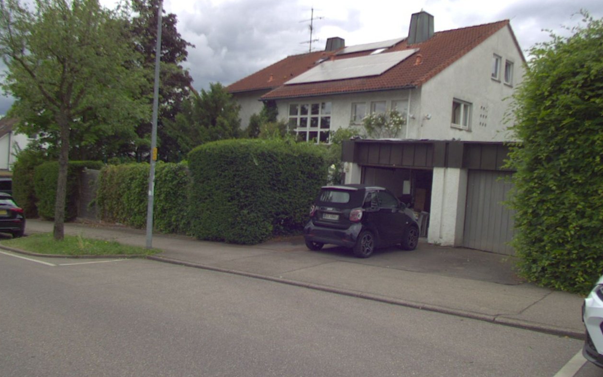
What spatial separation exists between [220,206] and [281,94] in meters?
11.5

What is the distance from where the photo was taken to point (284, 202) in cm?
1282

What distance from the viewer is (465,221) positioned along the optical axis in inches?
496

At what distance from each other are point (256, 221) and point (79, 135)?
59.8 feet

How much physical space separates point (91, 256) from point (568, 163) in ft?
32.3

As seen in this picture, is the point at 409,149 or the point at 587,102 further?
the point at 409,149

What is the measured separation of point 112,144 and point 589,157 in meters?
22.5

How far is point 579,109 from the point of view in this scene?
7383 millimetres

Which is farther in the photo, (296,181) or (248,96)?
(248,96)

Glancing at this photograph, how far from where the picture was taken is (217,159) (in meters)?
12.6

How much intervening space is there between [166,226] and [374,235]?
7.69 meters

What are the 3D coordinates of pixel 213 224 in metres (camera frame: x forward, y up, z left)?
(12.87, -0.92, 2.37)

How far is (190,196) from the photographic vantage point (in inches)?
581

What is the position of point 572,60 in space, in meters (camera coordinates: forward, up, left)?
(7.46, 1.97, -4.28)

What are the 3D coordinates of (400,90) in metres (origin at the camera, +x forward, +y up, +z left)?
(18.02, 3.61, -3.76)

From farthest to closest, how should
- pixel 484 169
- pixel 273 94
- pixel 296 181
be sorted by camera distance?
pixel 273 94 > pixel 296 181 > pixel 484 169

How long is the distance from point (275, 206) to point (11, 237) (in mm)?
9036

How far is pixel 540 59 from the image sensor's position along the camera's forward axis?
9.68 m

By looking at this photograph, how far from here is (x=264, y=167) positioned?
12.1 m

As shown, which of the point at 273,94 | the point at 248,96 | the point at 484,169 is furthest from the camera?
the point at 248,96

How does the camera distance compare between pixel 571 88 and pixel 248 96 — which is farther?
pixel 248 96

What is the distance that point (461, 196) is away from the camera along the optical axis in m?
12.4

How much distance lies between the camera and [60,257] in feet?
36.3
